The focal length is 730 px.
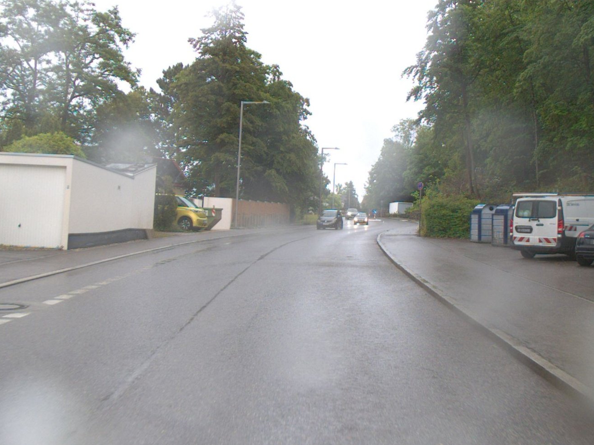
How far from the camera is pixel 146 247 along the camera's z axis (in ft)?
78.5

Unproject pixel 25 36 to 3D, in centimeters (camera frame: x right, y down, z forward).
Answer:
(-1780, -1166, 4784)

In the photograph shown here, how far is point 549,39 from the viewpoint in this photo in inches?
1402

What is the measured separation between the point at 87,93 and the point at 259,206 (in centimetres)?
1556

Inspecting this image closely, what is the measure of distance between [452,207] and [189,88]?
103ft

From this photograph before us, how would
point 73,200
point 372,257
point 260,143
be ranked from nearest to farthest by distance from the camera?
point 73,200, point 372,257, point 260,143

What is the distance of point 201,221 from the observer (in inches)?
1535

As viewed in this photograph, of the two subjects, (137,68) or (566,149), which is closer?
(566,149)

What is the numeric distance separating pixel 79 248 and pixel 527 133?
106ft

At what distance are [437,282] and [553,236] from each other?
27.3ft

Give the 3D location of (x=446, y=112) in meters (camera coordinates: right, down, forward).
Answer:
(8.83, -6.22, 42.96)

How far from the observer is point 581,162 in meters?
41.1

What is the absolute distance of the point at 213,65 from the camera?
6195cm

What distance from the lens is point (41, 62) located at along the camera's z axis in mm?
49274

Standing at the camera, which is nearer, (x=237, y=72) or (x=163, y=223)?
(x=163, y=223)

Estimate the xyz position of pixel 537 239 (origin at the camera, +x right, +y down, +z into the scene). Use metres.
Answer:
(7.12, 0.47, 21.60)

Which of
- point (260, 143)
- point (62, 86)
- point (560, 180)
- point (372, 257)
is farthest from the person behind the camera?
point (260, 143)

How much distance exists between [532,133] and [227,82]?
2851 cm

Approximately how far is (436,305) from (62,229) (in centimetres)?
1298

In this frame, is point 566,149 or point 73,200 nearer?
point 73,200

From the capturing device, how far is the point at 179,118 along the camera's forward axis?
7174 cm

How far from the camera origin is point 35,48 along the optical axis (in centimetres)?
4463

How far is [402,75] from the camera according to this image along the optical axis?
149 feet
